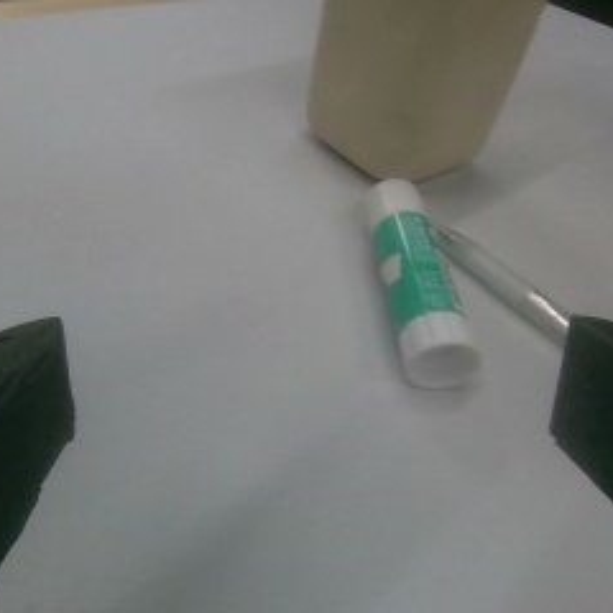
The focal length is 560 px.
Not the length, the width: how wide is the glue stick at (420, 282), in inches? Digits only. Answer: 1.0
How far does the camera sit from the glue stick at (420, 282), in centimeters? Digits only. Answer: 19.8
